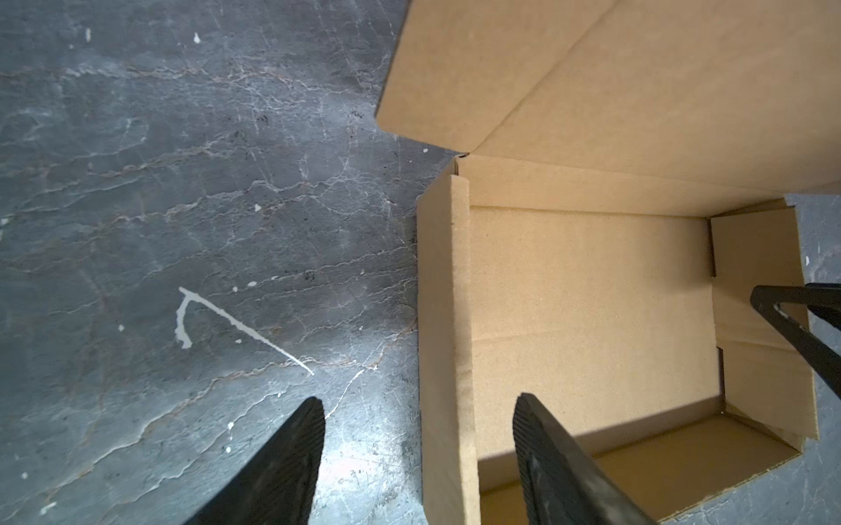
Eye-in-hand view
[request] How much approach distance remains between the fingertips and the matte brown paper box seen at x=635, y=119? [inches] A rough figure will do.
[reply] About 1 inch.
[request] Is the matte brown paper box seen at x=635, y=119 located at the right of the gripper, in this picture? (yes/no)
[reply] Yes.
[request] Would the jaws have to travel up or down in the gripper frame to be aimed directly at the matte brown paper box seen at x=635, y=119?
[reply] The gripper should go up.
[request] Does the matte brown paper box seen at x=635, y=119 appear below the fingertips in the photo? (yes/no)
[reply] No.
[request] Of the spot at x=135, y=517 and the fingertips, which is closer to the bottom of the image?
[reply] The spot at x=135, y=517 is closer to the bottom edge than the fingertips.
